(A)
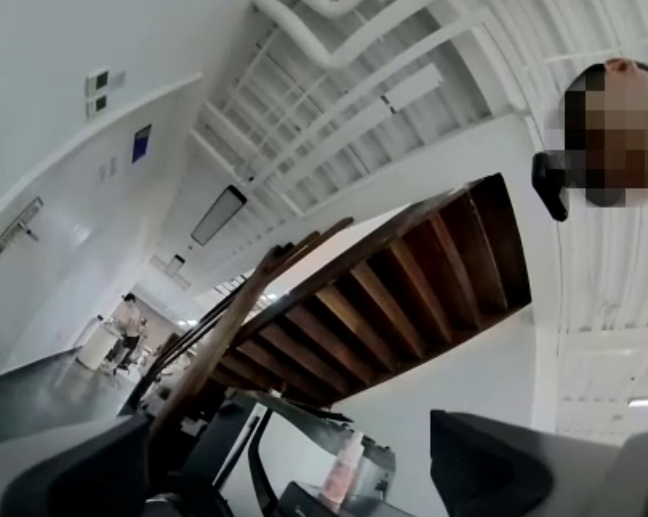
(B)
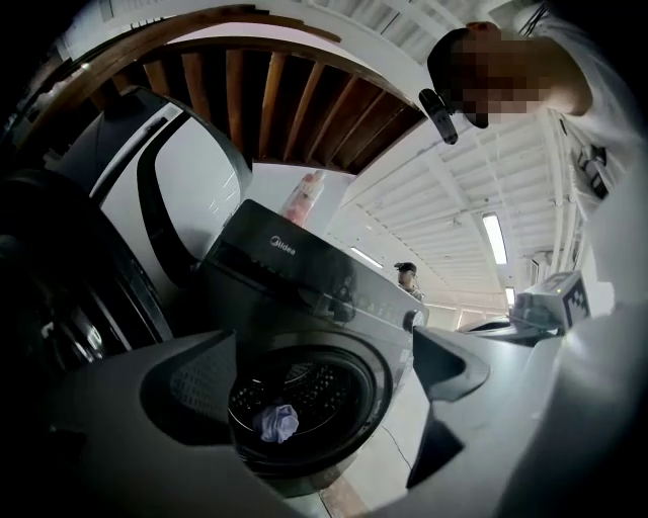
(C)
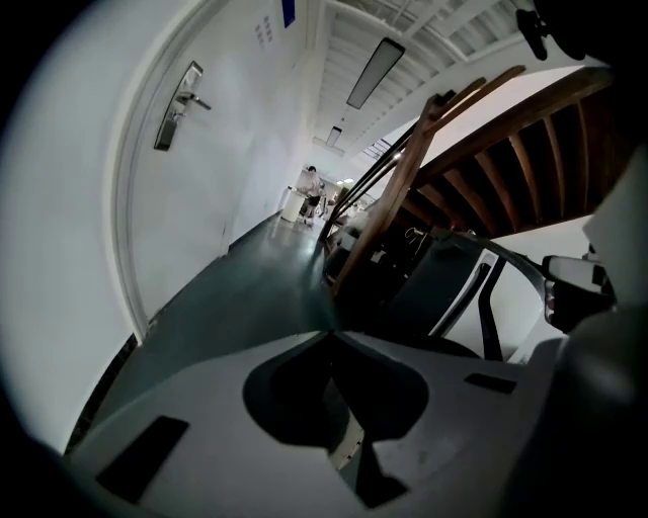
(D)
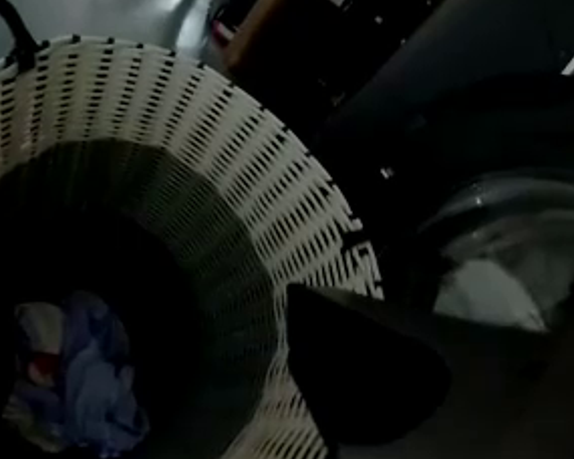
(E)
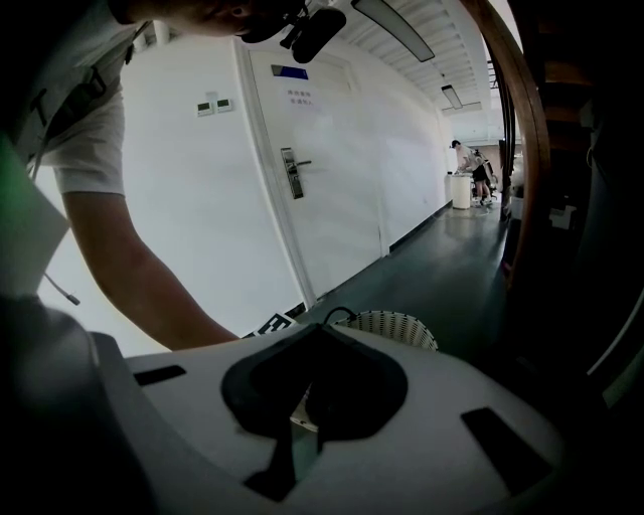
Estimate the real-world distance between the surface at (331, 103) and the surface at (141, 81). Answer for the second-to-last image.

Approximately 1.35 meters.

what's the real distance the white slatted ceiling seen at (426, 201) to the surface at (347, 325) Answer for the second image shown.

My estimate is 2.40 meters.

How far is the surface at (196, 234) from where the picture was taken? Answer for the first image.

2.47 meters.

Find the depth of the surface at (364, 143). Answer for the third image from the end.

Its depth is about 2.79 meters.

